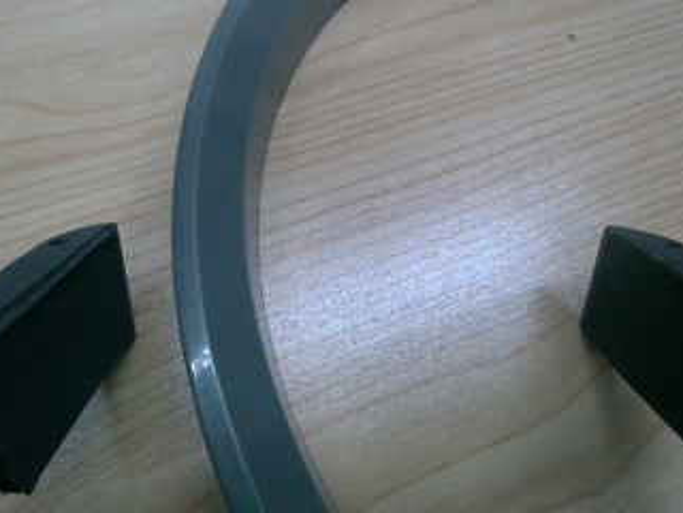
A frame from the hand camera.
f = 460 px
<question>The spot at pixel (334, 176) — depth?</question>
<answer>0.110 meters</answer>
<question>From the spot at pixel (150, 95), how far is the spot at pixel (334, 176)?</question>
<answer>0.052 meters</answer>
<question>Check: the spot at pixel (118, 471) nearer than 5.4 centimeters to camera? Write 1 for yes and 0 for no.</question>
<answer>0</answer>
